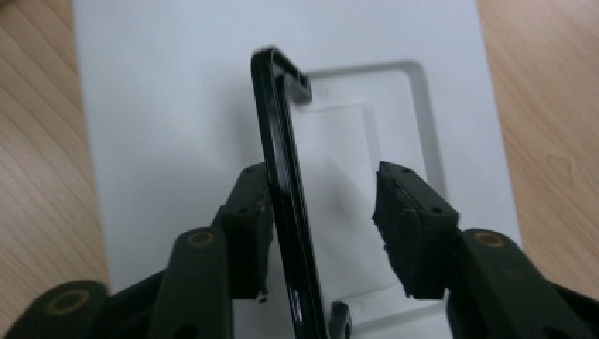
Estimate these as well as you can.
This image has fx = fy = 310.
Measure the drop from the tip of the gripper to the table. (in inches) 1.7 in
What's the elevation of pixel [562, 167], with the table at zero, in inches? 0.0 in
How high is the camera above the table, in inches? 6.0 in
